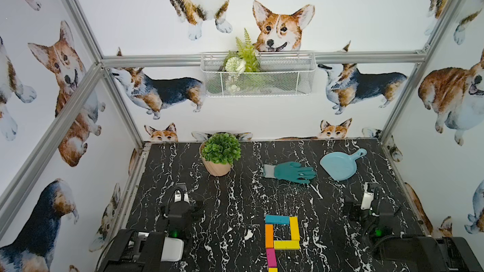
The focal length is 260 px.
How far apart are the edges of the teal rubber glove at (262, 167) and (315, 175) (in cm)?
22.8
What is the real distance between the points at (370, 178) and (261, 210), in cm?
49.8
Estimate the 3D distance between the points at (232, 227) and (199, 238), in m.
0.125
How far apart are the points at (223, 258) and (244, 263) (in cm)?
7.6
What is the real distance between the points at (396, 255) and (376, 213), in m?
0.124
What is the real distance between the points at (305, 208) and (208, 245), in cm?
39.2
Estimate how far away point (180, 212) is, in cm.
72.9
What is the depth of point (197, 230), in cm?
95.3
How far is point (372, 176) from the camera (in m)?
1.110
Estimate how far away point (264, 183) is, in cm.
108.7
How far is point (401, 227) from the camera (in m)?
0.953
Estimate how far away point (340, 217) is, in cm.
97.8
